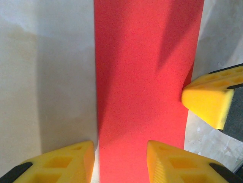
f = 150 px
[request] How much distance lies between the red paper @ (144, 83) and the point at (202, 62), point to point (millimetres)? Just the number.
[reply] 82
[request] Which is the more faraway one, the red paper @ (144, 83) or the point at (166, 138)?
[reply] point at (166, 138)
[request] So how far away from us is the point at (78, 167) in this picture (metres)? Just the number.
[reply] 0.064
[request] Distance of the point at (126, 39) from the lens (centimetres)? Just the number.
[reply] 9.2
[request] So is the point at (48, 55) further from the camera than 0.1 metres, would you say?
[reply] no
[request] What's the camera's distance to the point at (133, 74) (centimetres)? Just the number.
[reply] 10.1
